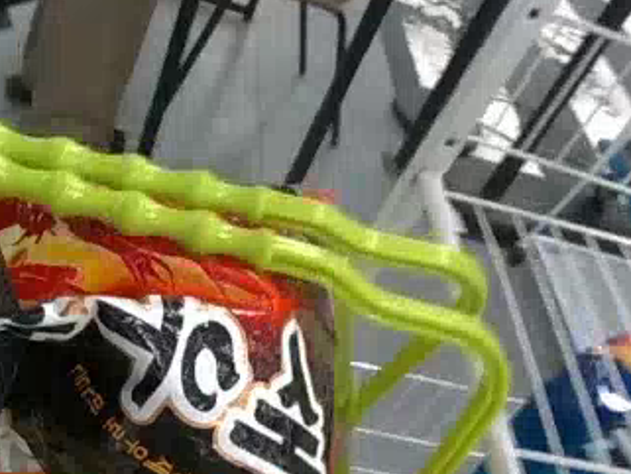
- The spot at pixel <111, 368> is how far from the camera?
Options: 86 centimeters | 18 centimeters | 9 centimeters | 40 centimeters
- 18 centimeters
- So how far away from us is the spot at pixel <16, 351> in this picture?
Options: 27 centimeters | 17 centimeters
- 17 centimeters
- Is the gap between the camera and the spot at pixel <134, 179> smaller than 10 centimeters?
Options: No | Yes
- No
